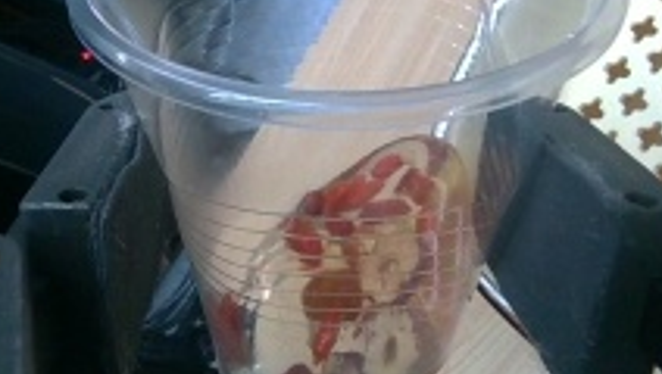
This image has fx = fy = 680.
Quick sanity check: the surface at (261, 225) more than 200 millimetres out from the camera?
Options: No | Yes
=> No
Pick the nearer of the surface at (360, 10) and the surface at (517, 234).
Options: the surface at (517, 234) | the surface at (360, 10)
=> the surface at (517, 234)
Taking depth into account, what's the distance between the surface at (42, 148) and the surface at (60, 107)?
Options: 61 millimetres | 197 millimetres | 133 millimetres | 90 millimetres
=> 90 millimetres
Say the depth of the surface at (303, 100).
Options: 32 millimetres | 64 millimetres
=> 64 millimetres
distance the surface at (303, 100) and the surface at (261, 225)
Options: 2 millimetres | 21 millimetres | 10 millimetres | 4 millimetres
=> 21 millimetres
